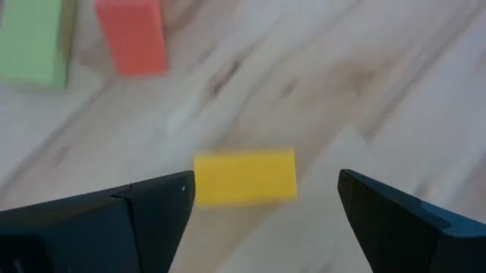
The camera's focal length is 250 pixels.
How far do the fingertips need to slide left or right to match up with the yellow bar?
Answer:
11 mm to the left.
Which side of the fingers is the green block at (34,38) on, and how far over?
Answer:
127 mm to the left.
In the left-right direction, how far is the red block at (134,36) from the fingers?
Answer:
74 mm to the left.
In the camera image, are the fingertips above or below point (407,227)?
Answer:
Above.
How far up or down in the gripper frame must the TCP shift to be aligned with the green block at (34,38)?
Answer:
62 mm up.
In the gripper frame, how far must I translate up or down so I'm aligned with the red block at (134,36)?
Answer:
63 mm up.
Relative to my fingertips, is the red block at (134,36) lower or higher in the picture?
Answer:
Higher.
